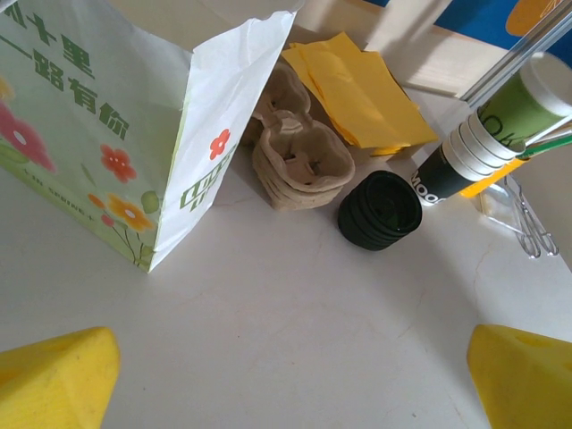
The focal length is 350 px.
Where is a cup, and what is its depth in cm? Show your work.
Location: (533, 100)
Endpoints: (509, 79), (553, 124)
Size in pixels = √((553 - 509)² + (124 - 79)²) = 63 px
True size ≈ 7.4 cm
Distance from the camera = focal length · true size / size in pixels = 350 · 7.4 / 63 = 41.1 cm
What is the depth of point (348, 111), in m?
0.535
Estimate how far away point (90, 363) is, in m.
0.083
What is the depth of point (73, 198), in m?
0.315
